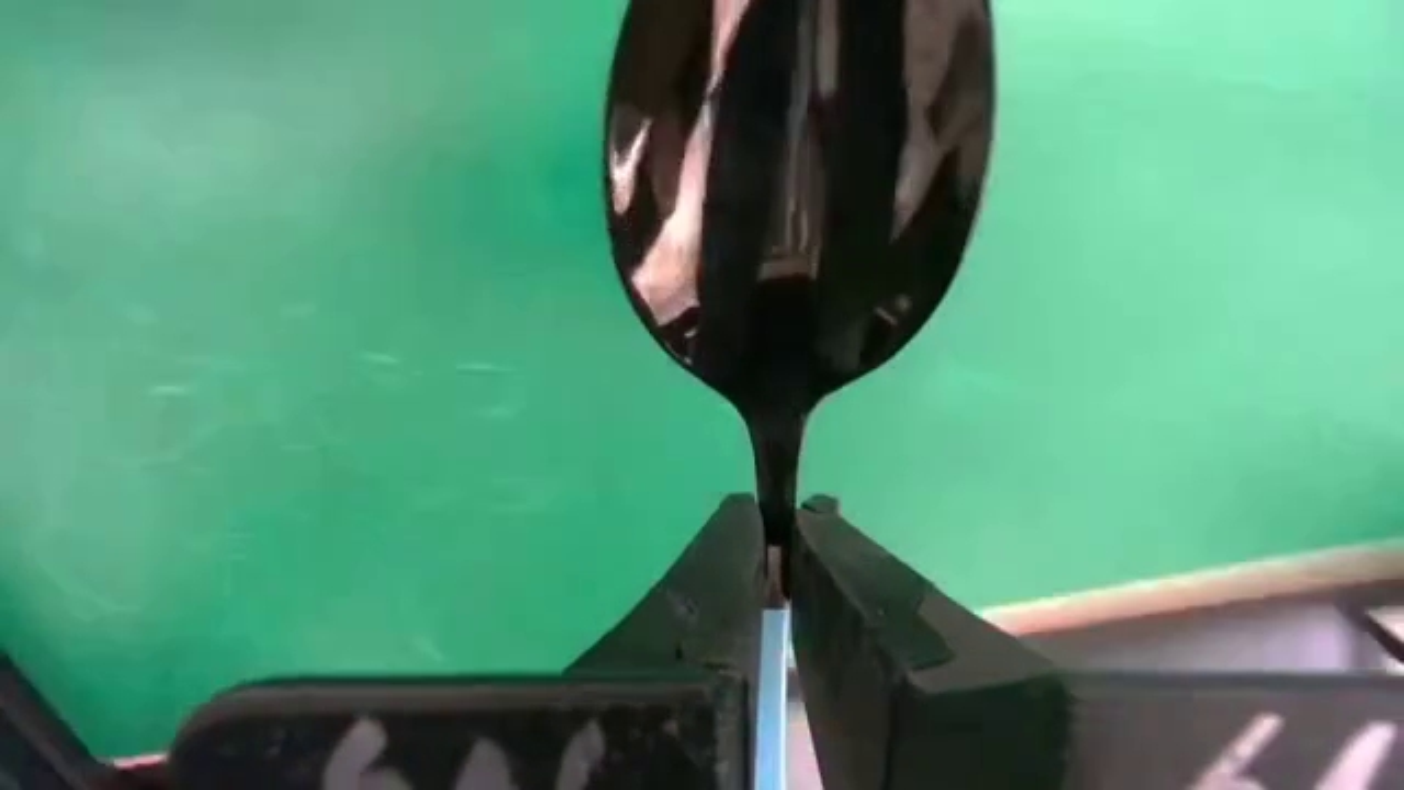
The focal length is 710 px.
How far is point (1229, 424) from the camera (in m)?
0.209
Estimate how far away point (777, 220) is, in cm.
8.8
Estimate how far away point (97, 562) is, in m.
0.190
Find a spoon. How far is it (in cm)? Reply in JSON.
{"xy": [801, 108], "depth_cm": 8.4}
